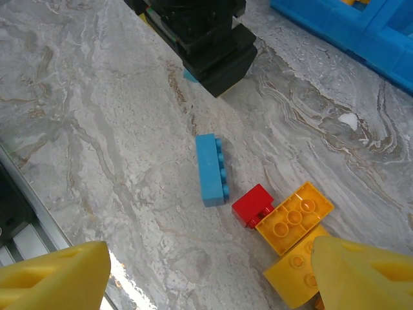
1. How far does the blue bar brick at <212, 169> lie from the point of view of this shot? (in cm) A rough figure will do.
23
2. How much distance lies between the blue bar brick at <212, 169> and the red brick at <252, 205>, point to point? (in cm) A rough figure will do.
5
